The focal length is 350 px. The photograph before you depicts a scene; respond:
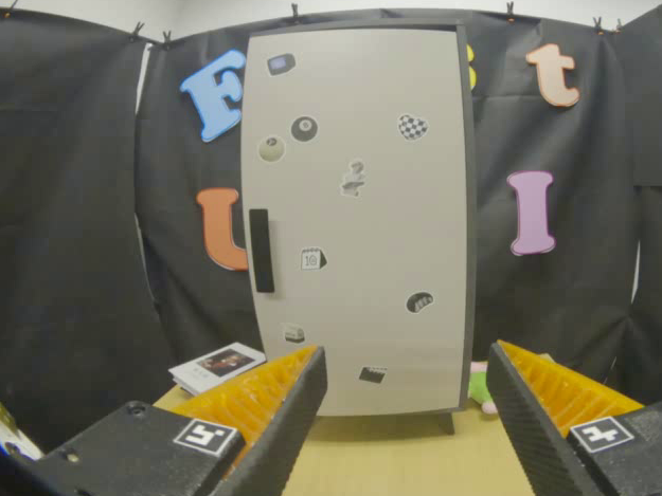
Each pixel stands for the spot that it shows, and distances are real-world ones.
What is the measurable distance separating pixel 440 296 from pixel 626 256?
909mm

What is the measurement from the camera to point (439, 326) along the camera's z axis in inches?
22.57

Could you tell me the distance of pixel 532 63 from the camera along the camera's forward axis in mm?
920

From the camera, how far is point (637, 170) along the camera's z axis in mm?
847

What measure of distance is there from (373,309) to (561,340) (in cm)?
98.1

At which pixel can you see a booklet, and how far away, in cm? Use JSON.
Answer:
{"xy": [218, 366], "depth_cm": 96.5}

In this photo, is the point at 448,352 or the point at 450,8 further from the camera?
the point at 450,8

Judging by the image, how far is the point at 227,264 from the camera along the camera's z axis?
1271 mm

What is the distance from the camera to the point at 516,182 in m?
1.030

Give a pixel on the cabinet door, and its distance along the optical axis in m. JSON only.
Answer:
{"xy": [372, 255], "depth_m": 0.562}

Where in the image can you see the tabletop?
(398,488)

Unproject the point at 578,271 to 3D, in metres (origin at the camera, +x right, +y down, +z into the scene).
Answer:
(0.870, 0.112, 1.007)

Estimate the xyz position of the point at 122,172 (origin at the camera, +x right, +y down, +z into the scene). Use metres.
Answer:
(-0.887, -0.328, 1.227)

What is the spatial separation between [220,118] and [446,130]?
3.312 feet

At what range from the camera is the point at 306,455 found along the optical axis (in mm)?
610

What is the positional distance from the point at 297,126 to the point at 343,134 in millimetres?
81

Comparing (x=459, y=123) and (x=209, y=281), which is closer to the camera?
(x=459, y=123)

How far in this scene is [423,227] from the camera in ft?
1.757

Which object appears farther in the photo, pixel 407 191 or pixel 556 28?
pixel 556 28

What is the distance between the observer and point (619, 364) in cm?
91.1
